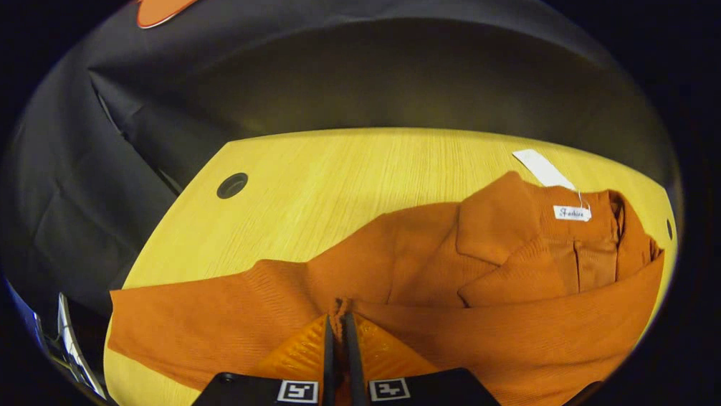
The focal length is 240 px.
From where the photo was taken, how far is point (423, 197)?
22.4 cm

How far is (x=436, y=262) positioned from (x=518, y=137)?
259 mm

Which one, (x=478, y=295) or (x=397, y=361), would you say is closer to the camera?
(x=397, y=361)

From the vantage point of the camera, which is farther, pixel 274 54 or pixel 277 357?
pixel 274 54

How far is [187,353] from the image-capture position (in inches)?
4.78

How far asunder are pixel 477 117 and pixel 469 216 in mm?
175

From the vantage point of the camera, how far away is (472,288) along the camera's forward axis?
0.142 m

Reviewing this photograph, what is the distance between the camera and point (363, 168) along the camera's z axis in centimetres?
26.9

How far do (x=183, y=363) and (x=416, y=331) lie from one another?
212 mm

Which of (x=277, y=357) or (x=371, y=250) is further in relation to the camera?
(x=371, y=250)

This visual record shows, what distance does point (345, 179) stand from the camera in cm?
26.2

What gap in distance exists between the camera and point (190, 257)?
21.9cm

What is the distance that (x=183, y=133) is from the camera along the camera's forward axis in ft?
1.054

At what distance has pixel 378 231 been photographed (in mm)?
198

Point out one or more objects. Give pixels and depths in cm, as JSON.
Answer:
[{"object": "wooden table", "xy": [321, 167], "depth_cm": 28.5}, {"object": "rust-orange garment", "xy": [450, 260], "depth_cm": 16.6}]

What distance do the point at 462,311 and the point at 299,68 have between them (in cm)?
33.5

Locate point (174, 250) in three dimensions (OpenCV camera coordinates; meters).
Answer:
(-0.252, 0.068, 0.233)

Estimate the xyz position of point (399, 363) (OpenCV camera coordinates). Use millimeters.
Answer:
(20, 80, 79)
